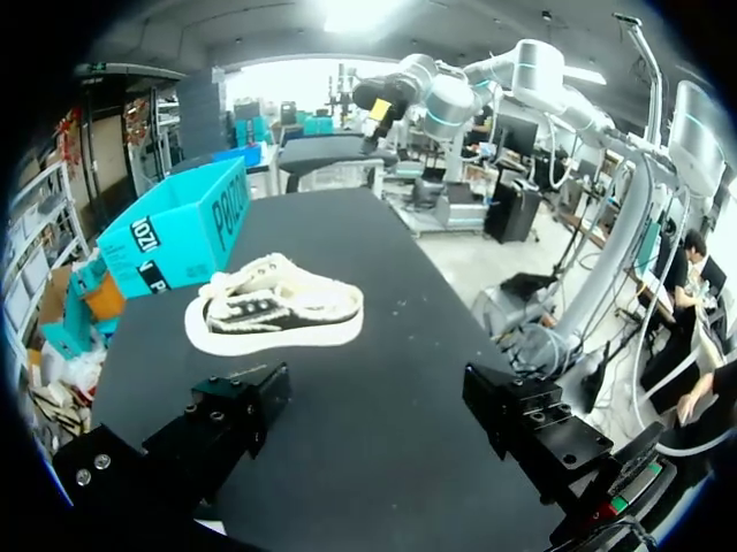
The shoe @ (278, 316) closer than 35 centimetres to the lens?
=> yes
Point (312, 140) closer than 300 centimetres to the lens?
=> yes
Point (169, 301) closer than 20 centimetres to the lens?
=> no
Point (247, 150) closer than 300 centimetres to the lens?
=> yes
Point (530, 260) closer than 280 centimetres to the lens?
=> yes
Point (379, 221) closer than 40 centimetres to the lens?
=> no
